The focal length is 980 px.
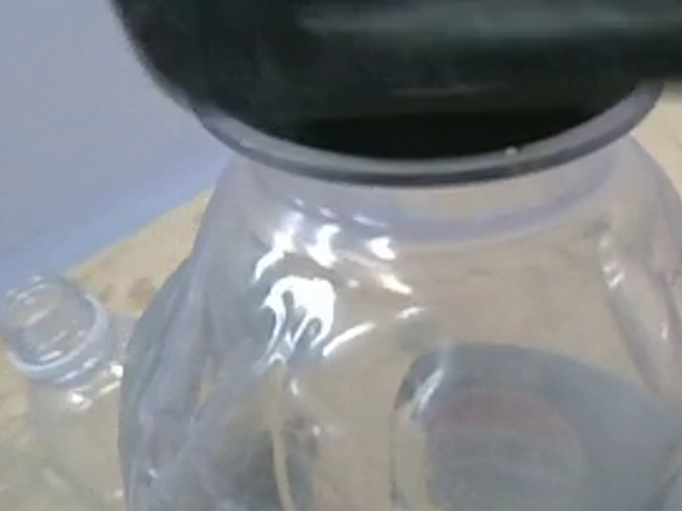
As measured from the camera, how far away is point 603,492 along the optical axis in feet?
0.227

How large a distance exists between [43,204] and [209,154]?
0.115 m

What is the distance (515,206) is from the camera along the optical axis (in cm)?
7.0

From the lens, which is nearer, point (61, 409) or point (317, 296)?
point (317, 296)

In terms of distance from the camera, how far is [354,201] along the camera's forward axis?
7.2 centimetres

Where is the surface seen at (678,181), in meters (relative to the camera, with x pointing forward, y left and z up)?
(0.527, -0.188, 0.042)

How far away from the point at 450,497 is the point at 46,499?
0.371m

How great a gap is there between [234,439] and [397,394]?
1.4 centimetres

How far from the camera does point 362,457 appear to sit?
0.070m

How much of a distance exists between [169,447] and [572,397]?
3.4 cm

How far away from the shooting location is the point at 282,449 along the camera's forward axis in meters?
0.073

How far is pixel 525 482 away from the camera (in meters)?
0.068

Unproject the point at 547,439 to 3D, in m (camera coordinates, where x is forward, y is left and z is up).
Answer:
(0.069, -0.015, -0.013)

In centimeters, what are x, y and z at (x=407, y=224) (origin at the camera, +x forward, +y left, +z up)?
(7.1, -0.5, 0.2)

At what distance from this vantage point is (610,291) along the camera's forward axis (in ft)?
0.239

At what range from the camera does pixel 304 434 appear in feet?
0.237

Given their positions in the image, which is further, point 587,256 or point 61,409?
point 61,409

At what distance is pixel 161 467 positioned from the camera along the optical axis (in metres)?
0.084
